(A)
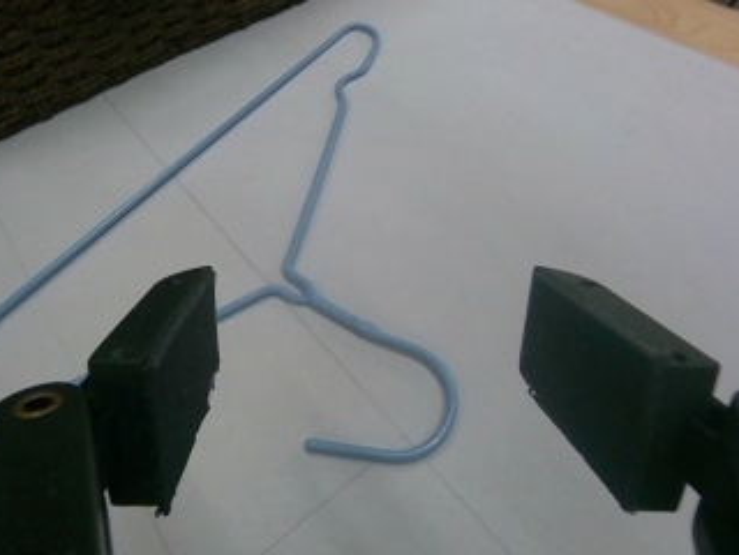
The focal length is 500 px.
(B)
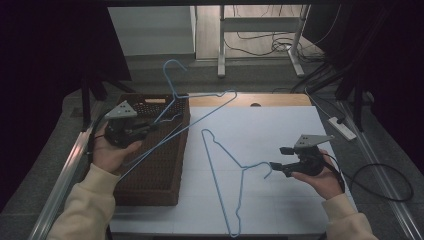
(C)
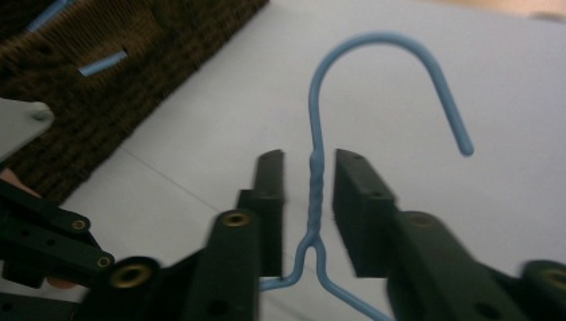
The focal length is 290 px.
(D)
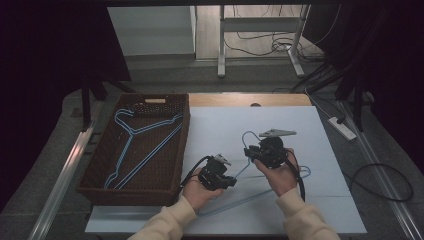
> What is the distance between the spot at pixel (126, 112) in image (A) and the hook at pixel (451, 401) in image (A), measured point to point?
Straight line: 26.7 centimeters.
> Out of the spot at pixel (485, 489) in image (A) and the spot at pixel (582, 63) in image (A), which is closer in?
The spot at pixel (485, 489) in image (A) is the nearer one.
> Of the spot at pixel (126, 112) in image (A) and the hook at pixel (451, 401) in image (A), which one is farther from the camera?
The spot at pixel (126, 112) in image (A), I'd say.
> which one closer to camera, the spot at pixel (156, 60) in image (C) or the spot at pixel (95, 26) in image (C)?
Pretty sure it's the spot at pixel (95, 26) in image (C).
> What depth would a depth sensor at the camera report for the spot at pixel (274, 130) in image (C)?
Its depth is about 25.1 centimeters.
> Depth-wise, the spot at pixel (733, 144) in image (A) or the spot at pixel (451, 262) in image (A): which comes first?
It looks like the spot at pixel (451, 262) in image (A) is nearer.
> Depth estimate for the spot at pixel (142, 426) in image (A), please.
I'd estimate 6.6 centimeters.
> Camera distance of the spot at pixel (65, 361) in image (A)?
Estimated at 21.2 centimeters.
